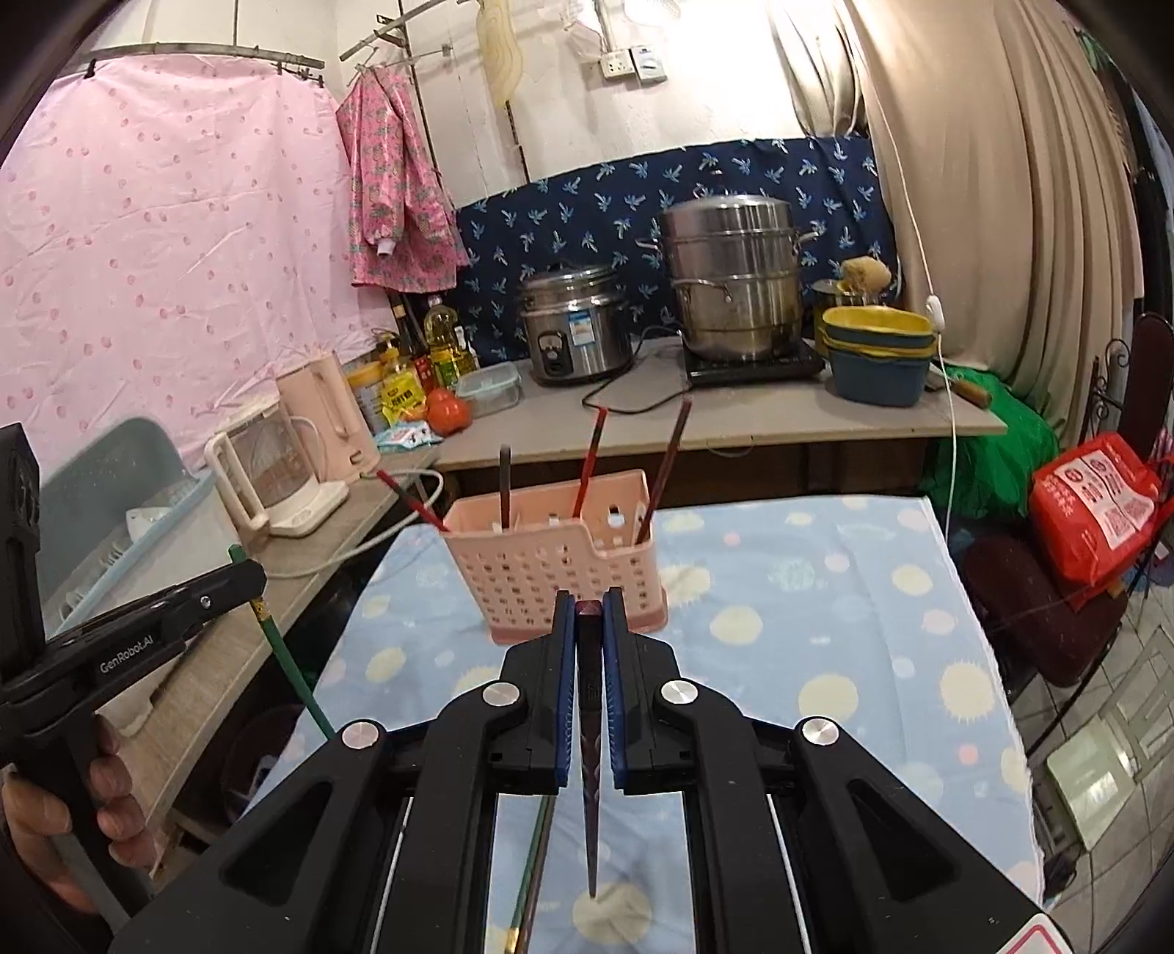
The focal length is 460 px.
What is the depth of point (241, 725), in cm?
58.1
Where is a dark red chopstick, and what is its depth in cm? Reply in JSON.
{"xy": [687, 405], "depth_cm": 37.8}
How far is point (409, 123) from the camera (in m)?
0.857
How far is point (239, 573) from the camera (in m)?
0.160
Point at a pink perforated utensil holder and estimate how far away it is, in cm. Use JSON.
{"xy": [515, 571], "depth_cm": 40.0}
